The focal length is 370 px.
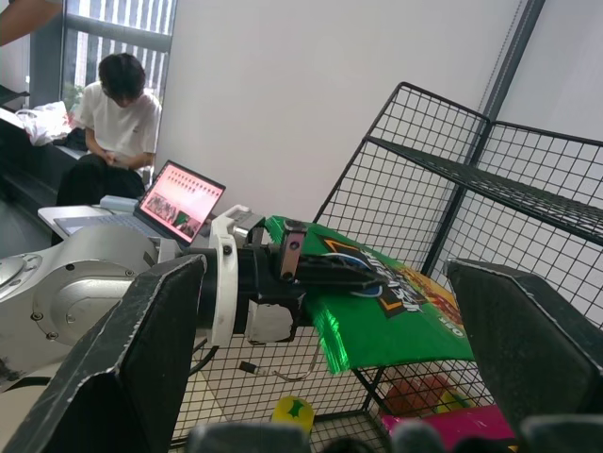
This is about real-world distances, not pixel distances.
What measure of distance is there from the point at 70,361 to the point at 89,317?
0.538 feet

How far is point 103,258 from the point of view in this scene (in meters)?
0.201

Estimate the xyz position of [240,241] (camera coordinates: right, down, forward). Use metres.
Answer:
(-0.036, 0.009, 0.241)

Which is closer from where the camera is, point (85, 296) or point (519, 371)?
point (519, 371)

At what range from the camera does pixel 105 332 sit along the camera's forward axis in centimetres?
6.4

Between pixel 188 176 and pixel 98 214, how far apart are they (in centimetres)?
27.6

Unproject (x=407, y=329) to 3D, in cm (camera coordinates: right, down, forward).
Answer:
(6.5, 6.0, 21.7)

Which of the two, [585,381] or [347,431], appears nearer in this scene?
[585,381]

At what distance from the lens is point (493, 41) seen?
0.754 metres

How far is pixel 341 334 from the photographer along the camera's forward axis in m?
0.190

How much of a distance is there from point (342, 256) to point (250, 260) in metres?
0.064

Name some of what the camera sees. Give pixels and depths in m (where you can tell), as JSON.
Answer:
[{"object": "bag", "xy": [395, 312], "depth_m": 0.228}, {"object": "laptop", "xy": [178, 204], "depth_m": 1.070}, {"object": "seated person", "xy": [113, 123]}]

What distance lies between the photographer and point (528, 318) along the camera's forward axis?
7.0 centimetres

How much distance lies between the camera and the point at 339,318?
20.2 cm

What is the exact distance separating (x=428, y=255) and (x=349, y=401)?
230 millimetres

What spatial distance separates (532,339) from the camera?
6.9cm

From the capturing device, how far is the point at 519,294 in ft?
0.242

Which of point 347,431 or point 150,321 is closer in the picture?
point 150,321
